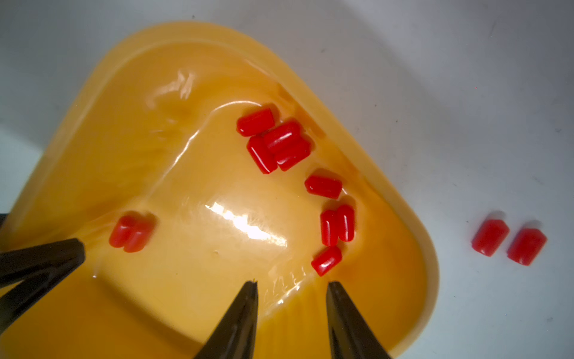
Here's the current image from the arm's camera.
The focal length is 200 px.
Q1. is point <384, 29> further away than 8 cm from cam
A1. Yes

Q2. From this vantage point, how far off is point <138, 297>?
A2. 17.0 cm

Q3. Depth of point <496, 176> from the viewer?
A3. 13.5 cm

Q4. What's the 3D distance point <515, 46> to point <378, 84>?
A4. 7.8 cm

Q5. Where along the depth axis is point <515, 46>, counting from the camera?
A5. 11.6 cm

